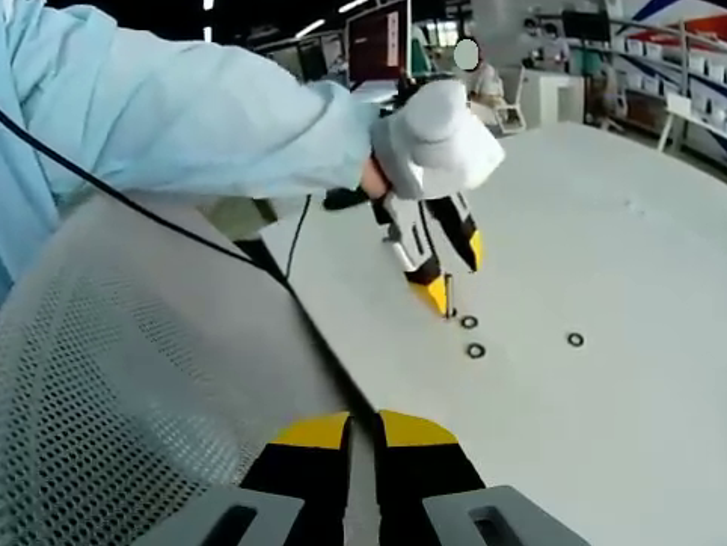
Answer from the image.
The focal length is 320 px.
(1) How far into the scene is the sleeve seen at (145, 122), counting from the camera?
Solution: Around 16.6 centimetres.
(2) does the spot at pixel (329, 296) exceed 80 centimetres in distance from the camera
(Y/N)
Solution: N.
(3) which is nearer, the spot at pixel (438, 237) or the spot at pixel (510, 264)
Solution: The spot at pixel (510, 264).
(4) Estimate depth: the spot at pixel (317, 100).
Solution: Around 21.4 centimetres.
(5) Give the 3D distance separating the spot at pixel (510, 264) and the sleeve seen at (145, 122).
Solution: Around 42.8 centimetres.
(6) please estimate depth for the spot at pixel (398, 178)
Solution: Around 21.6 centimetres.
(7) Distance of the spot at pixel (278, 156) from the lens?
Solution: Around 20.9 centimetres.
